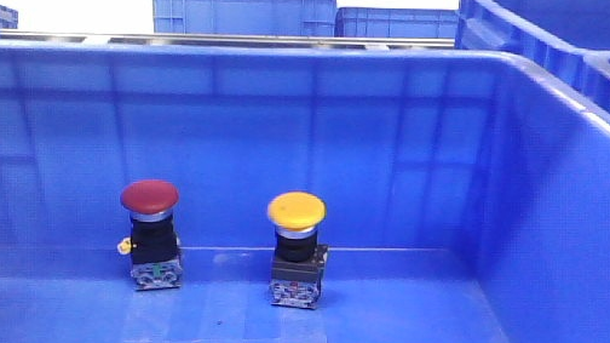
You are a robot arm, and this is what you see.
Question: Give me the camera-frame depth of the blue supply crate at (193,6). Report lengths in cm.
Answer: 138.8 cm.

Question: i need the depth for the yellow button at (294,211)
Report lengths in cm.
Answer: 39.0 cm.

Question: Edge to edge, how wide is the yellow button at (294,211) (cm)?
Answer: 3.7 cm.

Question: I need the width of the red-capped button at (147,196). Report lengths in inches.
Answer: 1.5 in.

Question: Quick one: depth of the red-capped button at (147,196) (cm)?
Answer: 40.4 cm.

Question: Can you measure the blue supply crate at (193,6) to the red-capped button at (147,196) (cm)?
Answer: 112.0 cm.

